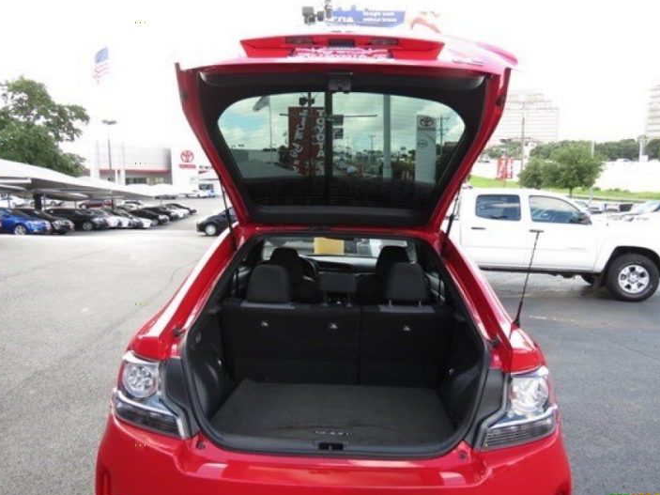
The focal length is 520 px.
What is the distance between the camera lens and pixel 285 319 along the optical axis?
2.97m

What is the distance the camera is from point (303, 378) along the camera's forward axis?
3.13 m

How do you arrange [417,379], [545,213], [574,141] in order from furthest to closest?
[574,141], [545,213], [417,379]

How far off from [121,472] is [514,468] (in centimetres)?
140

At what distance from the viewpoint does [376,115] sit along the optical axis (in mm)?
2408

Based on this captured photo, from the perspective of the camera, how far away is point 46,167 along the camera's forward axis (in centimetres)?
3316

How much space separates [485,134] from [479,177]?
166 ft

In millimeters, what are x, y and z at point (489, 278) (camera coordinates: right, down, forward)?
(3266, 636, 10708)

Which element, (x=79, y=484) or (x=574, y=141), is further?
(x=574, y=141)

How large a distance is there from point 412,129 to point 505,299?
6.55 meters

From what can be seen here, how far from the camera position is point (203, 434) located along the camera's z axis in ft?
6.35

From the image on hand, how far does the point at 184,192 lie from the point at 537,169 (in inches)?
1667

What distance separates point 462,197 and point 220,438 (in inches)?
301

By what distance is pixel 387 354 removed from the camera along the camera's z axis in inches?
121

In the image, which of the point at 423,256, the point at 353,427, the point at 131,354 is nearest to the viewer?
the point at 131,354

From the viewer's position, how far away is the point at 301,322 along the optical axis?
299 centimetres

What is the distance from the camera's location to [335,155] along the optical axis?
2.67 m

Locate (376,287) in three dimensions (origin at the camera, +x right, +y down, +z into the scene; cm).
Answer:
(31, 28, 357)

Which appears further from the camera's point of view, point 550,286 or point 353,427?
point 550,286

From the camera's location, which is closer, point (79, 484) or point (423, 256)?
point (79, 484)

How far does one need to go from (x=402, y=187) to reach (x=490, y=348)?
40.9 inches

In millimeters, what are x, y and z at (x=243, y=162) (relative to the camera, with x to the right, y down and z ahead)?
(-452, -441, 2727)

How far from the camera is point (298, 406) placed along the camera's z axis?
2829 millimetres
